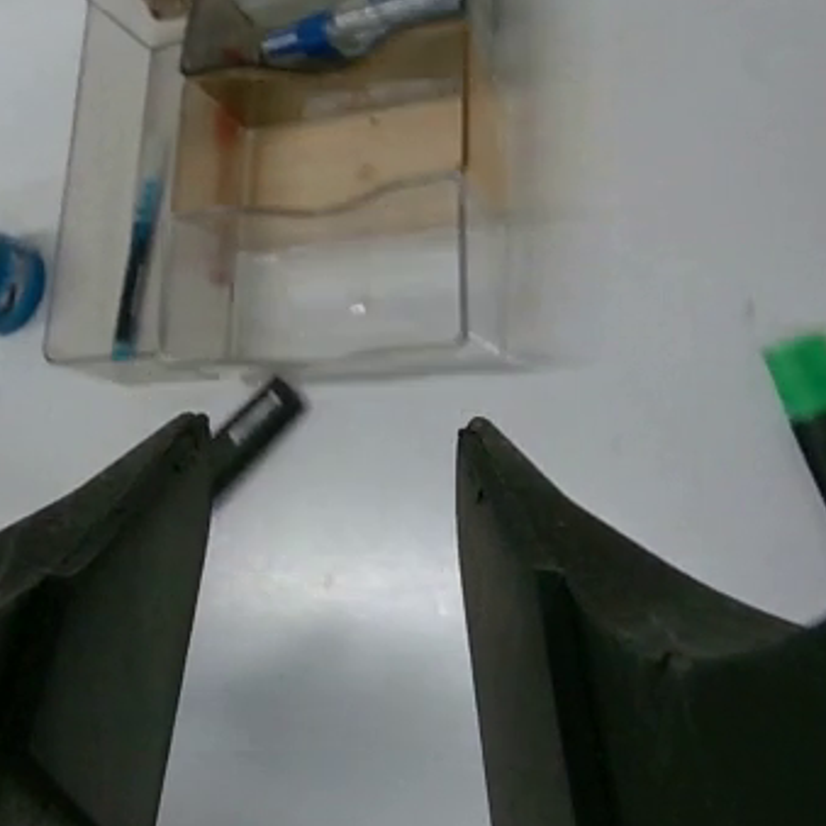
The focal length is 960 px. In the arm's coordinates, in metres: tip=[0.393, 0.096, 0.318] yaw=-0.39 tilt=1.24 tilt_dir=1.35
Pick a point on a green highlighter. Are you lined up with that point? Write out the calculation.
Green highlighter: pixel (810, 376)
Going straight down, the gripper lands at: (659, 568)
Gap right in the picture ≈ 0.069 m
Gap up in the picture ≈ 0.074 m
Picture right, in the arm's axes = (cos(yaw), sin(yaw)) = (cos(-0.39), sin(-0.39)) = (0.925, -0.380)
Picture up, in the arm's axes = (-sin(yaw), cos(yaw)) = (0.380, 0.925)
Move = gap right × picture right + gap up × picture up = 0.069 × (0.925, -0.380) + 0.074 × (0.380, 0.925) = (0.092, 0.042) m
Target = tip + move = (0.393, 0.096) + (0.092, 0.042) = (0.485, 0.138) m
Length of the move = √(0.092² + 0.042²) = 0.101 m
Lined up (within 0.02 m)? 0.101 ≥ 0.02, so no
